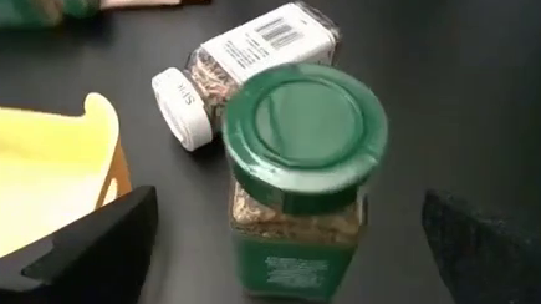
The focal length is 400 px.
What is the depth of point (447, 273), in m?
0.094
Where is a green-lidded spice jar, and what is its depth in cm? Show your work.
Position in the image: (305, 118)
Opposite edges: (233, 175), (366, 186)
Span in pixels = √((366 − 233)² + (186 − 175)²) = 133 px
Actual span ≈ 3.5 cm
Depth = focal length × actual span / span in pixels = 400 × 3.5 / 133 = 10.5 cm
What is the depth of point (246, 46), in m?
0.222
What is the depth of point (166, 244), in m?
0.202
